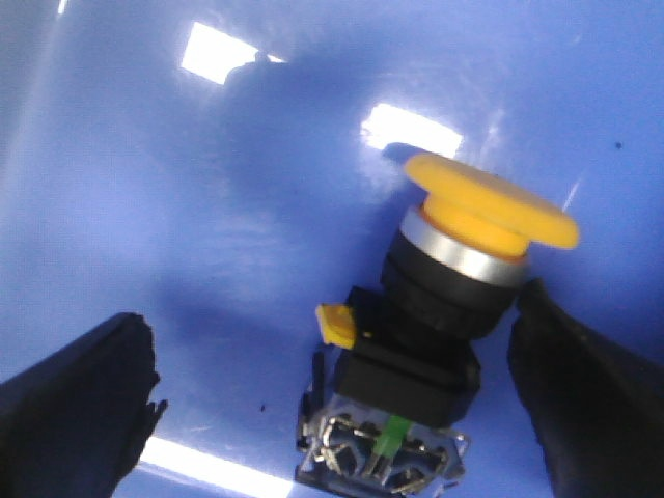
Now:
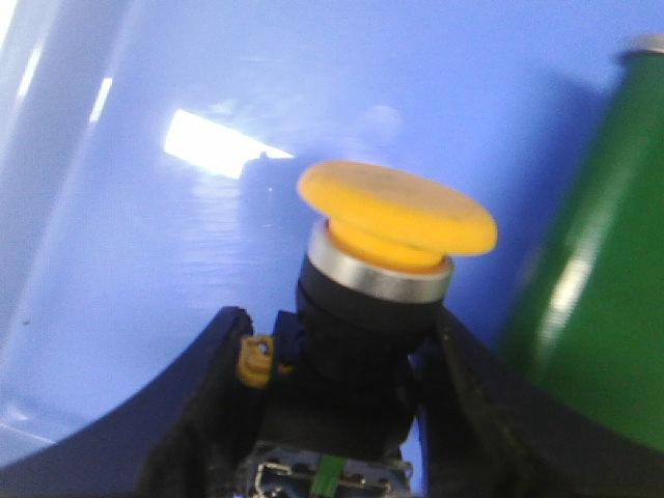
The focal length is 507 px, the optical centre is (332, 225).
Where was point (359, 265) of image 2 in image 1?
moved
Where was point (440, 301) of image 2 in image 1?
on the gripper
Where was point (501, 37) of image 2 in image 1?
out of view
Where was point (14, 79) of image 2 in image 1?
out of view
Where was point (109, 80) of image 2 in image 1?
out of view
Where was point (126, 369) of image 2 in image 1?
hidden
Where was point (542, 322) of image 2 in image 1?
out of view
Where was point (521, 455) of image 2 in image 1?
on the gripper
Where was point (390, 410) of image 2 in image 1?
on the gripper
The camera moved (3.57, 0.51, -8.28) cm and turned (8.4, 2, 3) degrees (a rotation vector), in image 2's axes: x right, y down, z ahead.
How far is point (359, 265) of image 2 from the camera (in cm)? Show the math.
Match in image 1: it moved, so can't triangulate
Depth by eye ≈ 10.1 cm
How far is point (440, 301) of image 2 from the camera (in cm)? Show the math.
Match in image 1: it moves with the camera, so can't triangulate
Depth by eye ≈ 11.1 cm
